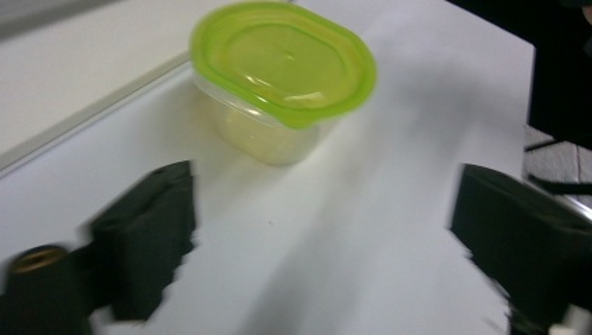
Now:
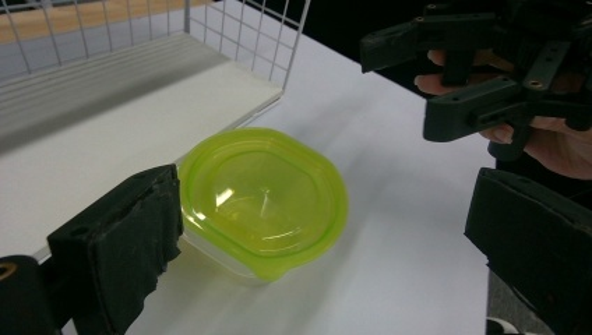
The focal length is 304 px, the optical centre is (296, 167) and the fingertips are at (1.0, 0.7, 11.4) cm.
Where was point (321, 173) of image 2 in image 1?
[346, 44]
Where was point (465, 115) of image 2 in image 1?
out of view
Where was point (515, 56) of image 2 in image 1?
out of view
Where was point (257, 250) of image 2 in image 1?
[282, 104]
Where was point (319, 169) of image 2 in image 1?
[343, 40]
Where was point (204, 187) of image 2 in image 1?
[222, 52]
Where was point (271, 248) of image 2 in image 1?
[296, 105]
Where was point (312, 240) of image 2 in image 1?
[339, 99]
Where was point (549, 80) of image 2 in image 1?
out of view
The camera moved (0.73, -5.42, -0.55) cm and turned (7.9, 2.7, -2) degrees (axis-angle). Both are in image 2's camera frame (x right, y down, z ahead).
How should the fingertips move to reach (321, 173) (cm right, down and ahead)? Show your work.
Match in image 1: (346, 44)
Lens distortion: small
With the camera's turn undone = (346, 44) rotated by (-7.9, -2.7, 2) degrees = (333, 93)
Disparity in y = 93 − 173 = -80 px
Pixels from centre = 93 − 167 = -74 px
Depth = (focal length × move down − pixels from centre × move ahead) / disparity = (304 × (-5.42) − (-74) × (-0.55)) / (-80) = (-1647.68 − 40.7) / (-80) = -1688.38 / (-80) = 21.1 cm
Right of the camera = (x − centre x) × depth / focal length = (321 − 296) × 21.1 / 304 = 1.7 cm
Down from the camera = (y − centre y) × depth / focal length = (173 − 167) × 21.1 / 304 = 0.4 cm
Offset = (right, down, depth) − fingertips = (1.7, 0.4, 21.1) − (1.0, 0.7, 11.4) = (0.7, -0.3, 9.7) cm
Between the fingers? no
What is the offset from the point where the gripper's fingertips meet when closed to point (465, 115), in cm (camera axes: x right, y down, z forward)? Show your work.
Match in image 1: out of view, so can't triangulate
Depth ≈ 14.0 cm
Right of the camera = (x − centre x) × depth / focal length = (465 − 296) × 14.0 / 304 = 7.8 cm
Down from the camera = (y − centre y) × depth / focal length = (115 − 167) × 14.0 / 304 = -2.4 cm
Offset = (right, down, depth) − fingertips = (7.8, -2.4, 14.0) − (1.0, 0.7, 11.4) = (6.8, -3.1, 2.6) cm
Between the fingers? no
